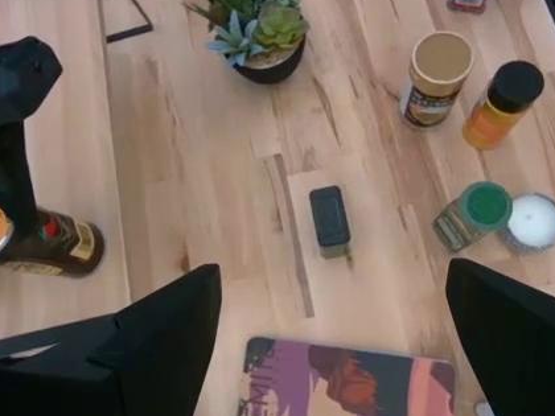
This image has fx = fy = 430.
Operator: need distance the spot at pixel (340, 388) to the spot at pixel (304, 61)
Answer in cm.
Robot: approximately 39.3 cm
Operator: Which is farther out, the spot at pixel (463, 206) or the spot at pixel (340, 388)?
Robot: the spot at pixel (340, 388)
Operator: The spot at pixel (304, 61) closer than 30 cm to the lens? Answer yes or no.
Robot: no
